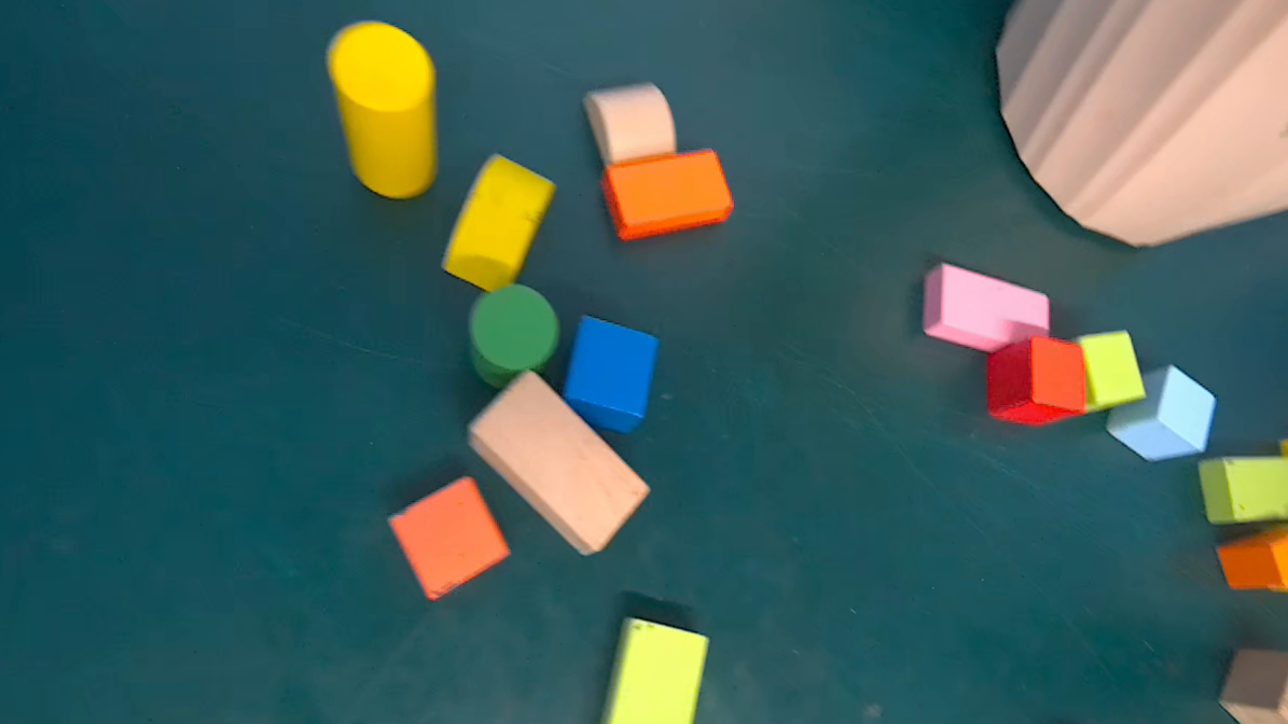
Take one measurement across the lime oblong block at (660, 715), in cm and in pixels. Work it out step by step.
Physical span: about 3.2 cm
Endpoints: (605, 704), (693, 722)
Apparent span = sqrt((693 - 605)^2 + (722 - 704)^2) = 90 px
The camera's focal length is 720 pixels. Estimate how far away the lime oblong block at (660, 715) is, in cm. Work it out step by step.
Depth = focal length * physical span / apparent span = 720 * 3.2 / 90 = 25.6 cm
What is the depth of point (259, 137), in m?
0.272
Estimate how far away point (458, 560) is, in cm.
24.8
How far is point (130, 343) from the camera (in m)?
0.246
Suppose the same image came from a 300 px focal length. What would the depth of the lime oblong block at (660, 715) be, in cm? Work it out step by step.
Depth = focal length * physical span / apparent span = 300 * 3.2 / 90 = 10.7 cm
